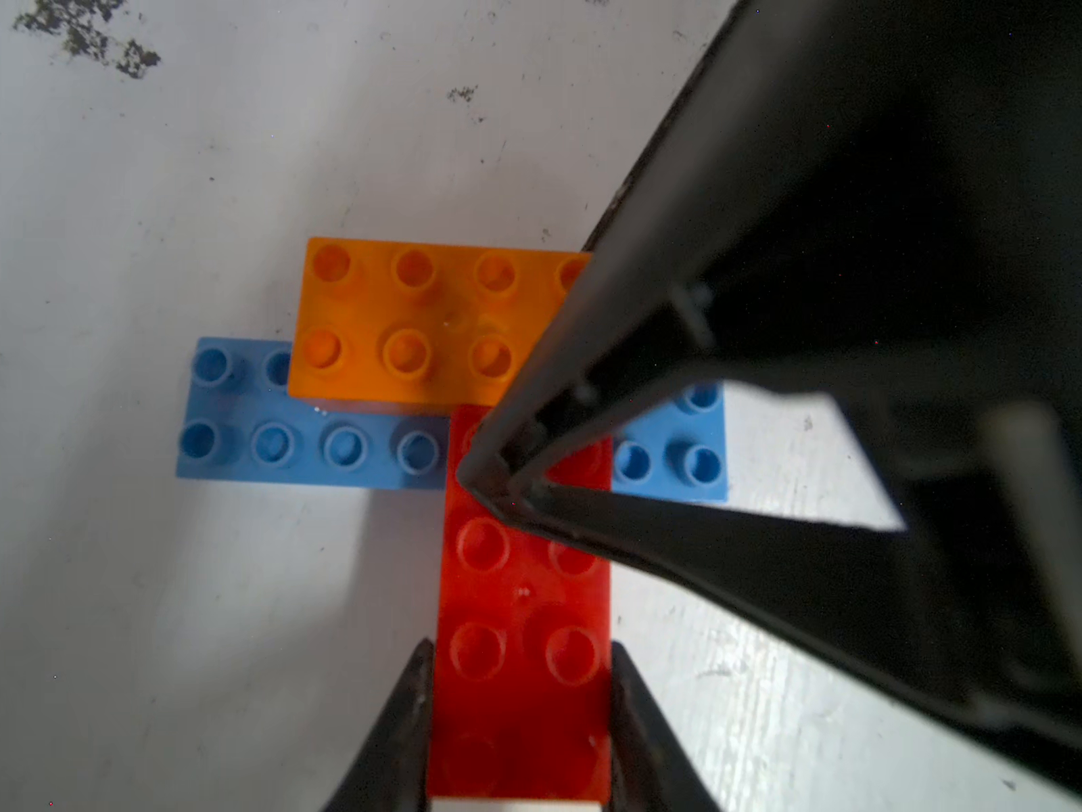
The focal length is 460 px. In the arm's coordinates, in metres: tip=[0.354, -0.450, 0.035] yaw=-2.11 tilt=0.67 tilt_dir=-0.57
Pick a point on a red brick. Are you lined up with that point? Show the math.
Red brick: pixel (526, 582)
Where the gripper would land, going straight down: (518, 654)
Gap right in the picture ≈ 0.001 m
Gap up in the picture ≈ 0.016 m
Picture right, in the arm's axes = (cos(yaw), sin(yaw)) = (cos(-2.11), sin(-2.11)) = (-0.513, -0.858)
Picture up, in the arm's axes = (-sin(yaw), cos(yaw)) = (0.858, -0.513)
Move = gap right × picture right + gap up × picture up = 0.001 × (-0.513, -0.858) + 0.016 × (0.858, -0.513) = (0.013, -0.009) m
Goal = tip + move = (0.354, -0.450) + (0.013, -0.009) = (0.367, -0.459) m
Distance to move = √(0.013² + (-0.009)²) = 0.016 m
Lined up (within 0.02 m)? 0.016 < 0.02, so yes
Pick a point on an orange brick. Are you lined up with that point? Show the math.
Orange brick: pixel (414, 317)
Where the gripper would land, going straight down: (518, 654)
Gap right in the picture ≈ -0.022 m
Gap up in the picture ≈ 0.064 m
Picture right, in the arm's axes = (cos(yaw), sin(yaw)) = (cos(-2.11), sin(-2.11)) = (-0.513, -0.858)
Picture up, in the arm's axes = (-sin(yaw), cos(yaw)) = (0.858, -0.513)
Move = gap right × picture right + gap up × picture up = -0.022 × (-0.513, -0.858) + 0.064 × (0.858, -0.513) = (0.066, -0.014) m
Goal = tip + move = (0.354, -0.450) + (0.066, -0.014) = (0.420, -0.464) m
Distance to move = √(0.066² + (-0.014)²) = 0.067 m
Lined up (within 0.02 m)? 0.067 ≥ 0.02, so no
